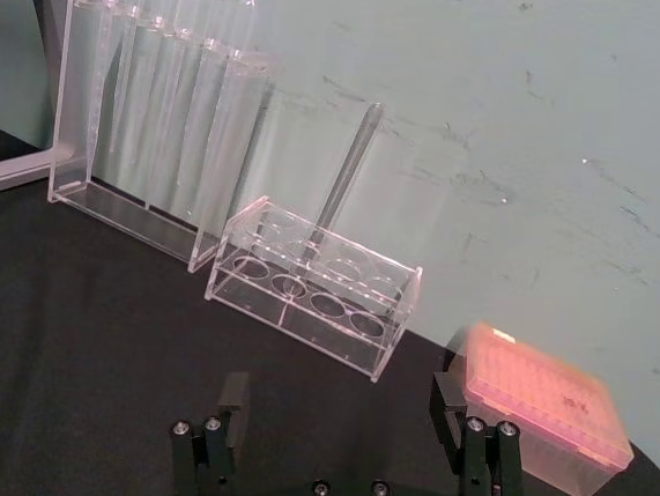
**quick q: the surface at 146,113 farther from cam than the surface at 532,45? Answer yes or no.**
Yes

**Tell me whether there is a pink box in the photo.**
Yes, there is.

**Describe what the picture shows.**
A black gripper faces two clear racks holding transparent tubes and a pink-lidded box on a dark surface, with a scuffed pale backdrop behind them.

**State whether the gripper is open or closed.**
The gripper is open.

**Compared with the pink box at 542,408, is the low rack at 317,289 farther from the camera? Answer yes or no.**
Yes

**Length of the straight line joining the pink box at 542,408 and the low rack at 317,289 in centimeters?**
20.1 centimetres

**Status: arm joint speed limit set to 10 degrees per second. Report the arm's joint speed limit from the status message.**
The joint speed limit is 10 degrees per second.

